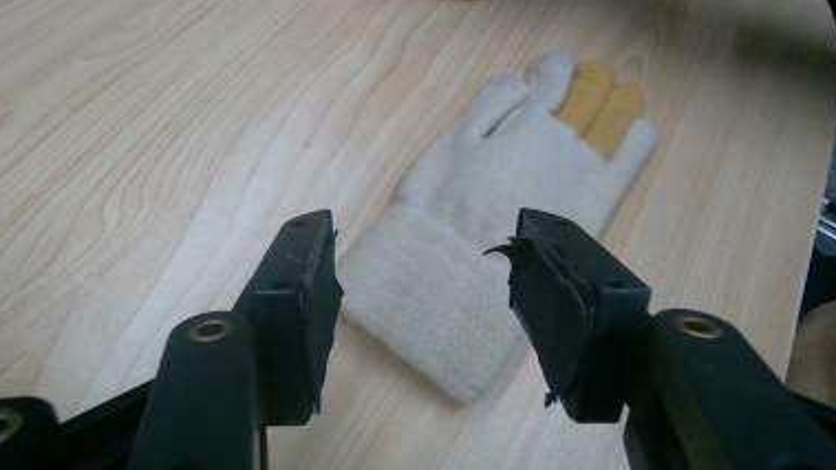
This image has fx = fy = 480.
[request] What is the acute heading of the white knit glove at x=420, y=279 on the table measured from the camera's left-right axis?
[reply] approx. 54°
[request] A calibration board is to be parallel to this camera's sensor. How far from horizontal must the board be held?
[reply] approx. 31°
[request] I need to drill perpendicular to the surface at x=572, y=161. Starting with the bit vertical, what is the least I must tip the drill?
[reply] approx. 20°
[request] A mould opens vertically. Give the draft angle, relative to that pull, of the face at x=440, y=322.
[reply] approx. 86°
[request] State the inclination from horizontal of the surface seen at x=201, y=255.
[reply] approx. 0°
